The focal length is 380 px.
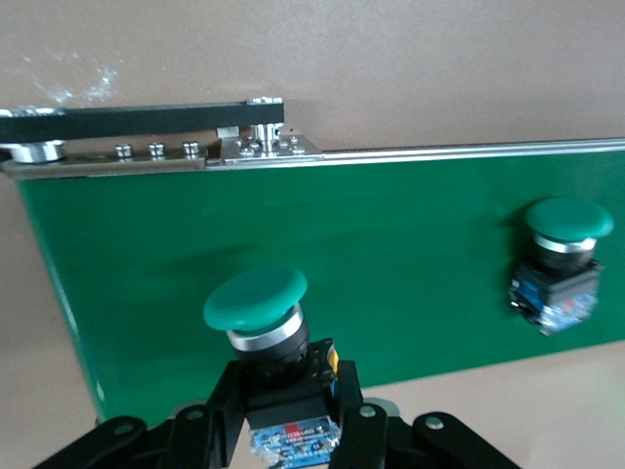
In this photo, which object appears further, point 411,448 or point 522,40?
point 522,40

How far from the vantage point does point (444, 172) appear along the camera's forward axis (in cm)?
19.5

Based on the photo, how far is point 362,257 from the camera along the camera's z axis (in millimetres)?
204

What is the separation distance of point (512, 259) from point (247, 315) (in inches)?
6.89

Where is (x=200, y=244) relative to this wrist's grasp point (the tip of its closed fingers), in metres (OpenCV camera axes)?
(-0.045, -0.059, 0.017)

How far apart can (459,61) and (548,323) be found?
0.175 meters

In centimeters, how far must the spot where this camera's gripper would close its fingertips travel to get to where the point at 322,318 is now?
5.4

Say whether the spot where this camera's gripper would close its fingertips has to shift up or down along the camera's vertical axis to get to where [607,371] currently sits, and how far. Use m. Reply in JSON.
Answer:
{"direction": "down", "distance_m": 0.090}

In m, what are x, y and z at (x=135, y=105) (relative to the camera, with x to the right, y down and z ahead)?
(-0.102, -0.076, 0.212)

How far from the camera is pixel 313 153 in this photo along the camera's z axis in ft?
0.597

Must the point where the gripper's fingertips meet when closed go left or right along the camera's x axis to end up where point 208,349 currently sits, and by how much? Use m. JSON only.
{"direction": "left", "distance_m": 0.048}

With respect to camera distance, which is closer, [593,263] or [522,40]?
[593,263]

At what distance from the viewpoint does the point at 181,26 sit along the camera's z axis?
20.2 centimetres

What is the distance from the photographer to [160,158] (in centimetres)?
16.8

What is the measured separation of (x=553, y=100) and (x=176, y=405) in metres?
0.323

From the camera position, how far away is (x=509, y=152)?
0.201 meters

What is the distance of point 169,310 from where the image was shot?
19.2cm

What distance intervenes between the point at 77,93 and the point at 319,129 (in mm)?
138

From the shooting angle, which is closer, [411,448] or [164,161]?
[411,448]

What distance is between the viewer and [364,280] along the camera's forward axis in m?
0.211

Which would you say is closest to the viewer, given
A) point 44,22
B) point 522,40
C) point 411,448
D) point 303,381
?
point 411,448

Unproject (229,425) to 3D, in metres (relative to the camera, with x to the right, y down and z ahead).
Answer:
(-0.030, 0.064, 0.128)

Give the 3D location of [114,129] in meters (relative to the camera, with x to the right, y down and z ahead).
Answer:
(-0.087, -0.048, 0.163)

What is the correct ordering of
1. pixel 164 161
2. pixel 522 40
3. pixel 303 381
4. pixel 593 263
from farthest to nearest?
pixel 522 40
pixel 593 263
pixel 164 161
pixel 303 381

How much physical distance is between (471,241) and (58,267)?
21.3 centimetres

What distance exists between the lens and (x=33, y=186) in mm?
157

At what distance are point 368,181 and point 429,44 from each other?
11.4 cm
